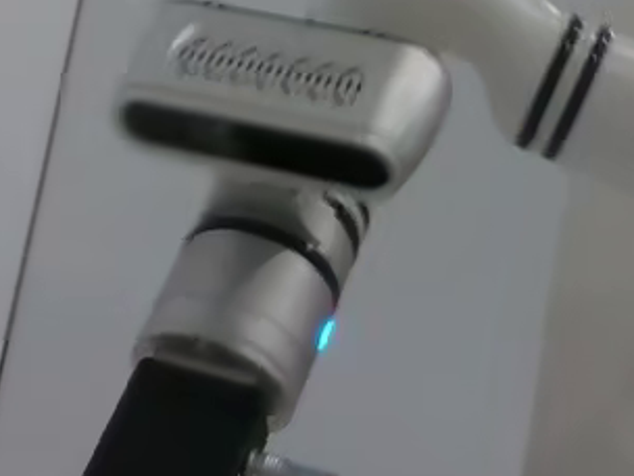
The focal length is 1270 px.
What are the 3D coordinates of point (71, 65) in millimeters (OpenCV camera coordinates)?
(-191, -134, 984)

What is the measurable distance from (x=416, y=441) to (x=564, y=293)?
931mm

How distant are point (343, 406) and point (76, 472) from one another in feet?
0.658

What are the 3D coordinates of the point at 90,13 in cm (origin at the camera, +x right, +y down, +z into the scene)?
(-17.7, -17.6, 98.9)

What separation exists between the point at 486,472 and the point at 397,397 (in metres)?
0.081

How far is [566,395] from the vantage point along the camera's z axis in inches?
69.94

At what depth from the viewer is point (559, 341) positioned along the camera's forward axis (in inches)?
70.37

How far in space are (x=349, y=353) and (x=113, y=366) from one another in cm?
17.5

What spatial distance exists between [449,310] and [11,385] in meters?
0.328

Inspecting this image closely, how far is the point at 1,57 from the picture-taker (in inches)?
35.10

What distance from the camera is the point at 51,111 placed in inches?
38.26

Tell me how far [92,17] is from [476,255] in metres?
0.351

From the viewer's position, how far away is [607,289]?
1790 millimetres

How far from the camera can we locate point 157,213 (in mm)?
959

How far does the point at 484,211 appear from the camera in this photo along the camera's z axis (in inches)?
36.66

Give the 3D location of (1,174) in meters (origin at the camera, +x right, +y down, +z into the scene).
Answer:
(-0.228, -0.046, 0.915)

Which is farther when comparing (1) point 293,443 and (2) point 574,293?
(2) point 574,293

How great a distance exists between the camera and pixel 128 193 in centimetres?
96.4

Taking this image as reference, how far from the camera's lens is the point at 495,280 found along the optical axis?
3.027ft

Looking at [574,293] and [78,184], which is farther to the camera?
[574,293]
